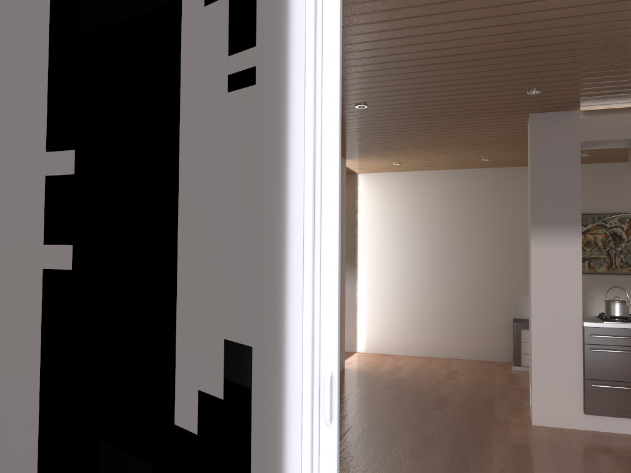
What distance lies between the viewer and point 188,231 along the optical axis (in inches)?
74.4

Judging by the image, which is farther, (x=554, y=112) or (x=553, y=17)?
(x=554, y=112)

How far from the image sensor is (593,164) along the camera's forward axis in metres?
7.27

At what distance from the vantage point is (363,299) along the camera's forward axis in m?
8.21

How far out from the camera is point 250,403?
179cm

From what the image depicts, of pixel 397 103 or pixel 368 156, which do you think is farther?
pixel 368 156

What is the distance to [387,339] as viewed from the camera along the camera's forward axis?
807cm

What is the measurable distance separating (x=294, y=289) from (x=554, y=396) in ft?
12.3

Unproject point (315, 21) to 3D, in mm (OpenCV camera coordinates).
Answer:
(1, -706, 1792)

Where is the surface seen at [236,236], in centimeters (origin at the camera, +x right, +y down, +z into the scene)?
(-27, 0, 183)

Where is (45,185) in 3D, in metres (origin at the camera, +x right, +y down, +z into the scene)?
(-1.04, -0.20, 2.10)

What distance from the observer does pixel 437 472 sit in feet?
12.0

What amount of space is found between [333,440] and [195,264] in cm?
74

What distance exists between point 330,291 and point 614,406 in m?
3.77

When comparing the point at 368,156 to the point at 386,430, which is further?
the point at 368,156

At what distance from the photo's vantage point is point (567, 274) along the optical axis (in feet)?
15.2

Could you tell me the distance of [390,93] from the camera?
4252 mm

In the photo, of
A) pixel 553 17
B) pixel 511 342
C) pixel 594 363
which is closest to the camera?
pixel 553 17

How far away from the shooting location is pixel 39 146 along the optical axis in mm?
2117

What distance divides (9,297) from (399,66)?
2684 mm

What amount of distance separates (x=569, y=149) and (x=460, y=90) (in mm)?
1260

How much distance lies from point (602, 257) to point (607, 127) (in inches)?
124

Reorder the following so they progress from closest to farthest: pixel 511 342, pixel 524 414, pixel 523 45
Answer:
pixel 523 45
pixel 524 414
pixel 511 342
